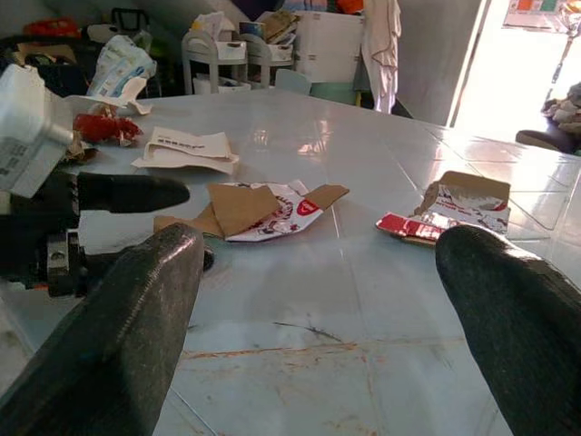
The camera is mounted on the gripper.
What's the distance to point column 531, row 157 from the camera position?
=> 62.5 centimetres
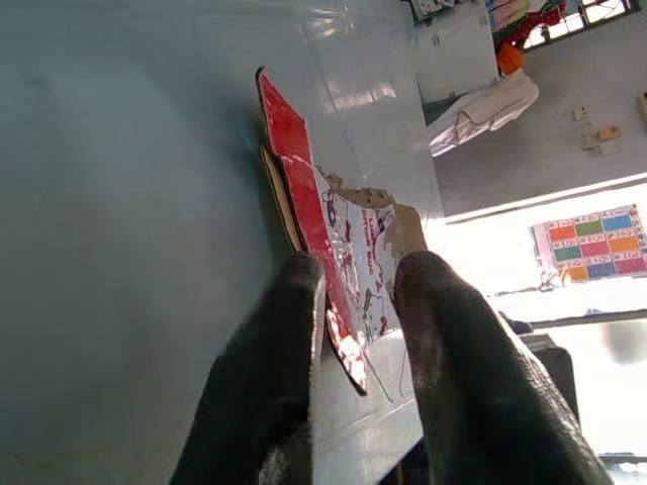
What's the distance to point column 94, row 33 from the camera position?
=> 9.7 centimetres
